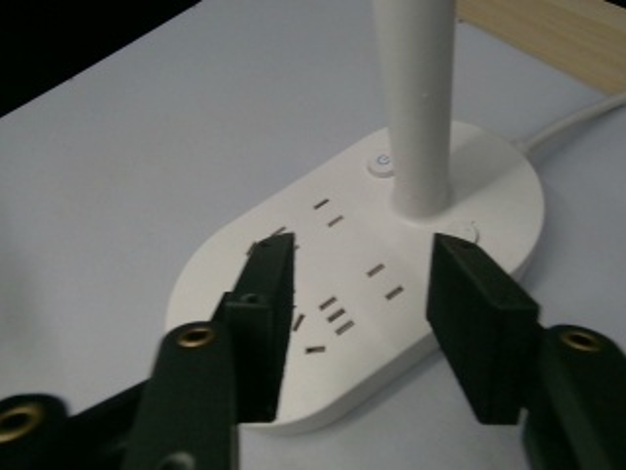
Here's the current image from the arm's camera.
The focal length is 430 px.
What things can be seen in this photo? White device with socket slots, post and cord, pale tabletop, black gripper fingers
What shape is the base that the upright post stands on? It is a long oval with rounded ends.
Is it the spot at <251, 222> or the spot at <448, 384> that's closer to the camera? The spot at <448, 384>.
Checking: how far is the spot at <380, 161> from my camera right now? Roughly 8 inches.
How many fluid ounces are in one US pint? 16 fluid ounces
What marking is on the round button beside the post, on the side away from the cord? It has a small blue power symbol on it.
